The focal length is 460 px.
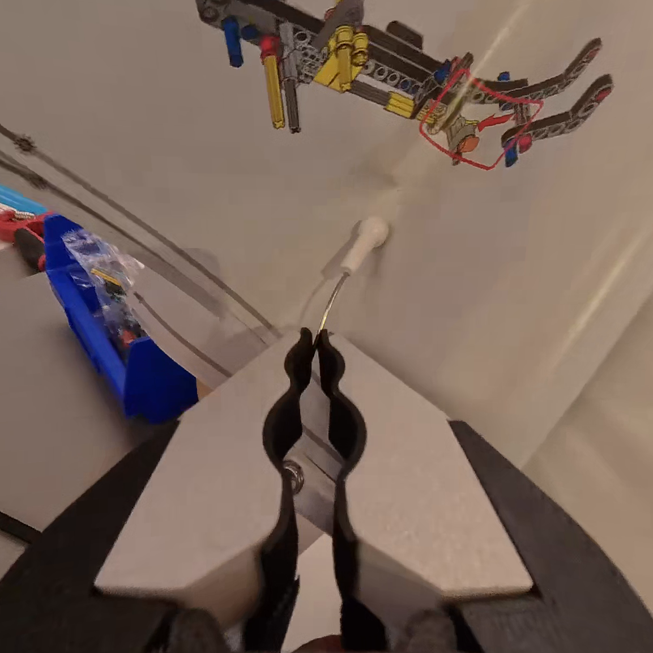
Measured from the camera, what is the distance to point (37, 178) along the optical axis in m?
0.117

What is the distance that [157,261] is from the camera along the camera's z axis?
0.143 meters

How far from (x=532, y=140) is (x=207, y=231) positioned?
97 mm

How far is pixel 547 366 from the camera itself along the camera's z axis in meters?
0.125

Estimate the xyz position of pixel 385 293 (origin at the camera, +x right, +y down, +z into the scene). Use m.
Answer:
(0.019, -0.009, 0.149)

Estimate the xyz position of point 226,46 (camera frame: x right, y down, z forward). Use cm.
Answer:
(-2.4, -6.4, 11.5)

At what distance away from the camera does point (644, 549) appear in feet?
0.376

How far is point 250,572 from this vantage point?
2.51 inches

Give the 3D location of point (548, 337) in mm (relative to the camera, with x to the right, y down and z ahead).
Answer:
(60, 4, 126)

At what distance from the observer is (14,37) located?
0.100 metres

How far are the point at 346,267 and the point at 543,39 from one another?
0.269 ft

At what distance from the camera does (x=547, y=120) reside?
0.137 meters

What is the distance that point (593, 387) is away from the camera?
12.8 cm

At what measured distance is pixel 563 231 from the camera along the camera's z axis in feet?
0.425
